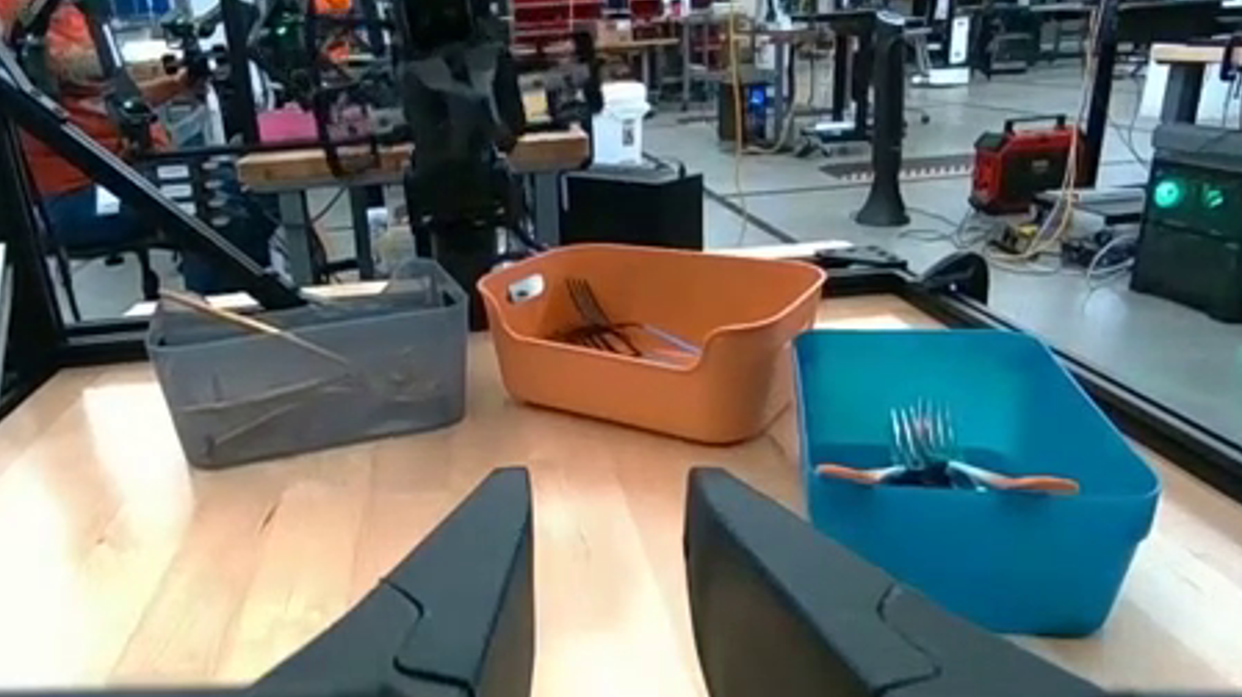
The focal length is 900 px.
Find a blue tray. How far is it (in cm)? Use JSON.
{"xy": [1019, 557], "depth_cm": 33.5}
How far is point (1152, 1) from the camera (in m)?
3.45
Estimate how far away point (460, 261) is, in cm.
73.4
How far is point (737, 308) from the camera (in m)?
0.62
